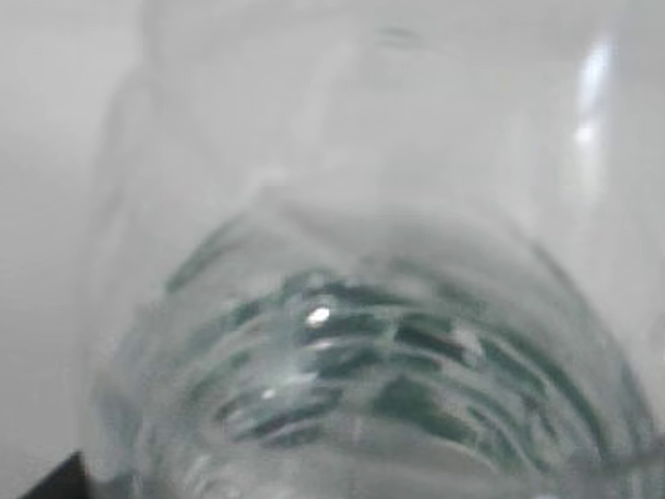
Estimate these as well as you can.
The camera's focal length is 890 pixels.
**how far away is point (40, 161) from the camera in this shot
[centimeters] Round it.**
Around 28 cm

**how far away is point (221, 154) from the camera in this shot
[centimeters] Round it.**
Around 29 cm

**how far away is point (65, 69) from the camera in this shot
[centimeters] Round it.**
Around 32 cm

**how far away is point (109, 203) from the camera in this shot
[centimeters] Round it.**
Around 27 cm

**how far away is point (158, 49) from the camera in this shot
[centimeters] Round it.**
Around 34 cm

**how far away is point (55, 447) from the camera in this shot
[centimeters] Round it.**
Around 20 cm

